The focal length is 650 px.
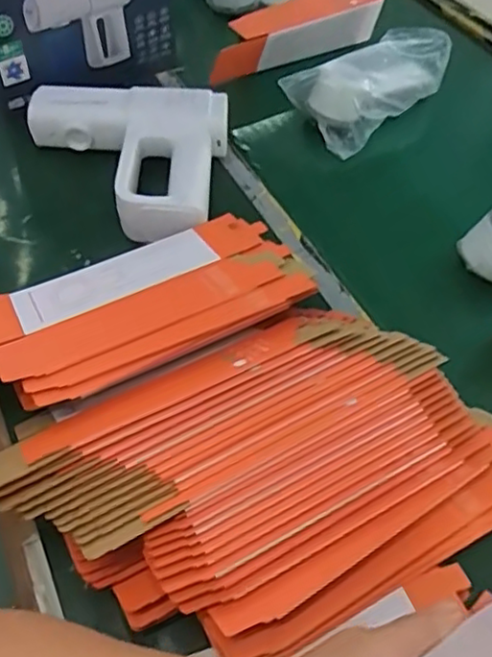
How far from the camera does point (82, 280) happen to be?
549mm

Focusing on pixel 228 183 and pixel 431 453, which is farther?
pixel 228 183

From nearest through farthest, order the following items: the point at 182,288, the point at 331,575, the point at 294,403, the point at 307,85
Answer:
the point at 331,575
the point at 294,403
the point at 182,288
the point at 307,85

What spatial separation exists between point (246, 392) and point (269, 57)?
0.52 metres

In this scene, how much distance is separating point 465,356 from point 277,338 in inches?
7.59

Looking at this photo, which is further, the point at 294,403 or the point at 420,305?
the point at 420,305

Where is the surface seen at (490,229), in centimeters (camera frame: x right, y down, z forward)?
(21.1, -8.9, 60.2)

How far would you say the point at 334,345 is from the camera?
48.2 cm

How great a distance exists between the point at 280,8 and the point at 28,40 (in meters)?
0.32

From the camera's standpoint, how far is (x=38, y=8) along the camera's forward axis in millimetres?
640

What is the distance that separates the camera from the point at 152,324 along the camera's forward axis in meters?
0.49

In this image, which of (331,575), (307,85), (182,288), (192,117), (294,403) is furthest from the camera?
(307,85)

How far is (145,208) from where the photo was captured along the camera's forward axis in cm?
59.8

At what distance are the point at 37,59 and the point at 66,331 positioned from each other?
1.214 feet

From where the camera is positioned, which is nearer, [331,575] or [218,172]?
[331,575]

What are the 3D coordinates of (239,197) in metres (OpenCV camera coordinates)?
(-0.009, -0.137, 0.673)

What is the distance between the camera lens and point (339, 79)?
2.370 ft

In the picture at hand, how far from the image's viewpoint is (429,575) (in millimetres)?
440

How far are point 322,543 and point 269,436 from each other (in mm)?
72

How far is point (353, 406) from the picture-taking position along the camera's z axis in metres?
0.46

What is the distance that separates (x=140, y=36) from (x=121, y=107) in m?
0.13

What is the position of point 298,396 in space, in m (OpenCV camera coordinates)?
(0.034, 0.046, 0.457)

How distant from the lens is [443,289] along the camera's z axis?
0.69 metres
